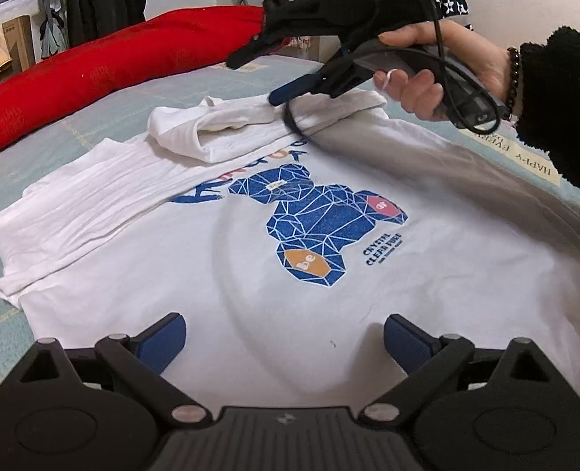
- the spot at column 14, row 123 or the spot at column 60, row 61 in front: The spot at column 14, row 123
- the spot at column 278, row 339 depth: 14.9 centimeters
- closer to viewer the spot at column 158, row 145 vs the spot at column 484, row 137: The spot at column 158, row 145
